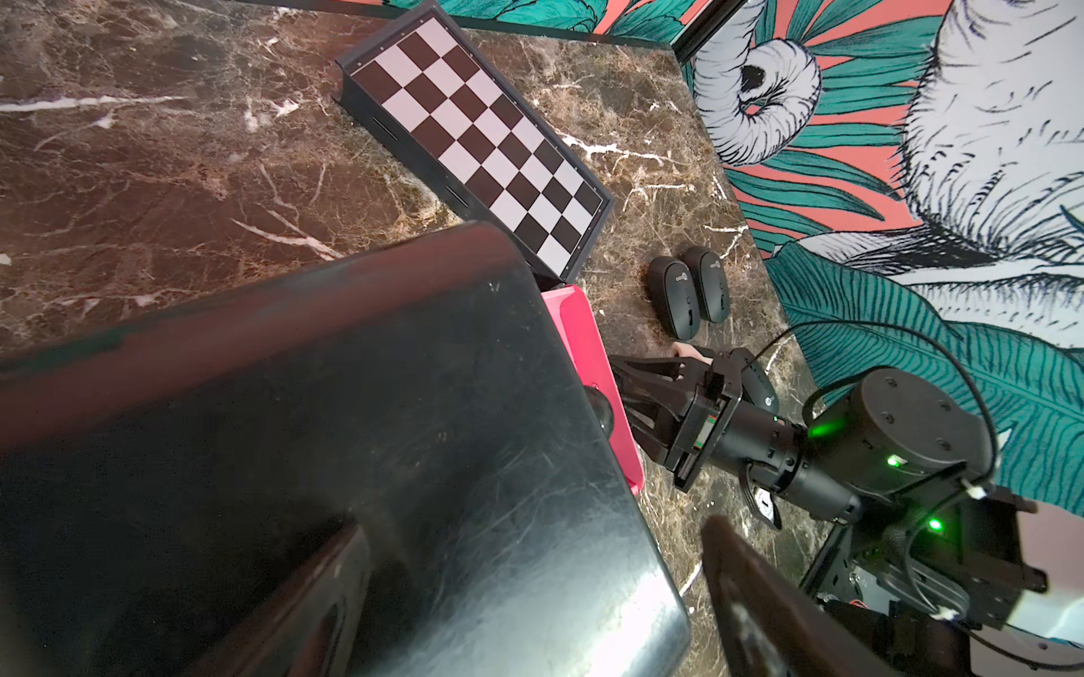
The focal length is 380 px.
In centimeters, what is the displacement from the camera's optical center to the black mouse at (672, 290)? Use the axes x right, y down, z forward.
(15.6, -4.0, 42.4)
